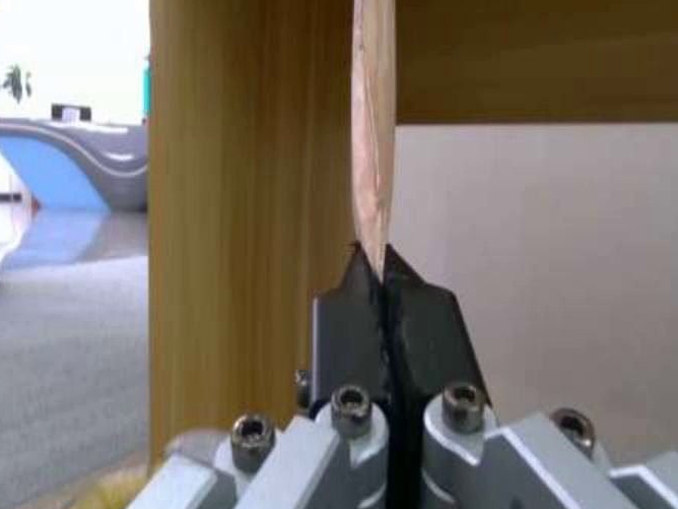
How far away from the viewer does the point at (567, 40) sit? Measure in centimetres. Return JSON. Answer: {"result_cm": 57.9}
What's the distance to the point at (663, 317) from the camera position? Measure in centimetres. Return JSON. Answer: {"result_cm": 82.5}
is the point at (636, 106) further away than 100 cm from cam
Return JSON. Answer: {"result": false}
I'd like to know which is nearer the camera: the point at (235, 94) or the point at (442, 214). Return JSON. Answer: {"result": "point at (235, 94)"}
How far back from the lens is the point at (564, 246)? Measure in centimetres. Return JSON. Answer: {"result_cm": 90.8}
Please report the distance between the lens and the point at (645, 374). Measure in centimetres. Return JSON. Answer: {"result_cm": 84.6}
